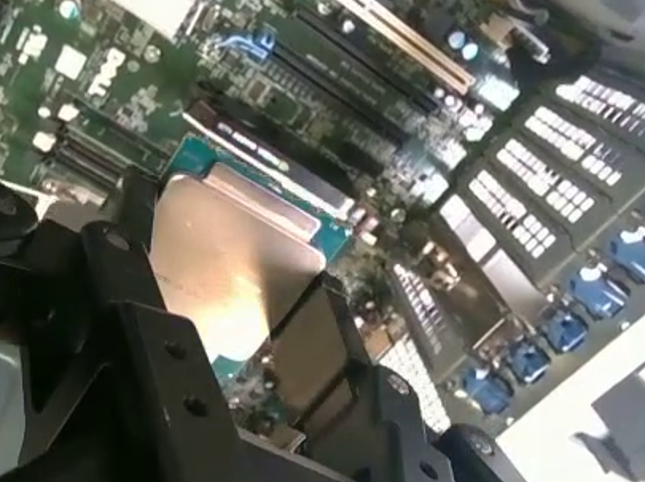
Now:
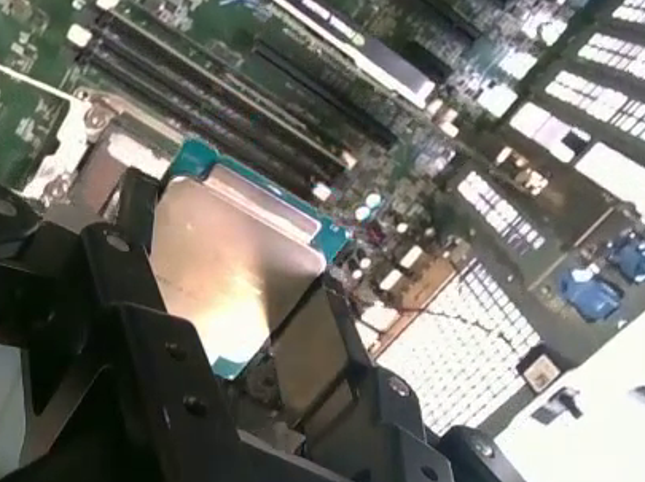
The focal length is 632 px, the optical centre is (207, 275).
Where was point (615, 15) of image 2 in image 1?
[527, 124]
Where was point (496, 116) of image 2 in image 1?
[429, 203]
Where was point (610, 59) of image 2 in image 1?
[519, 169]
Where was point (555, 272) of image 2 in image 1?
[458, 369]
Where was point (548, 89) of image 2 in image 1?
[471, 186]
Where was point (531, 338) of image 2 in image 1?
[443, 420]
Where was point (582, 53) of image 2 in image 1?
[499, 156]
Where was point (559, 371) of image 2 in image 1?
hidden
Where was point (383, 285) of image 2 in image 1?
hidden
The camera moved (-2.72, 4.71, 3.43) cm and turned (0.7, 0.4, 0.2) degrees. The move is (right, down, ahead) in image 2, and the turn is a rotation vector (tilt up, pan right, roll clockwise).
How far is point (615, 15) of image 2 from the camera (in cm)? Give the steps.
In image 1: (527, 124)
Lens distortion: small
With the camera's turn undone = (527, 124) rotated by (-0.7, -0.4, -0.2) degrees = (520, 132)
Disparity in y = 132 - 15 = 117 px
Pixels from centre = 132 - 275 = -143 px
Depth = (focal length × move down - pixels from centre × move ahead) / disparity = (632 × 4.71 - (-143) × 3.43) / 117 = (2976.72 - (-490.49)) / 117 = 3467.21 / 117 = 29.6 cm
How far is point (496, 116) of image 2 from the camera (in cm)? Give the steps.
In image 1: (429, 203)
Lens distortion: small
With the camera's turn undone = (429, 203) rotated by (-0.7, -0.4, -0.2) degrees = (424, 210)
Disparity in y = 210 - 116 = 94 px
Pixels from centre = 210 - 275 = -65 px
Depth = (focal length × move down - pixels from centre × move ahead) / disparity = (632 × 4.71 - (-65) × 3.43) / 94 = (2976.72 - (-222.95)) / 94 = 3199.67 / 94 = 34.0 cm
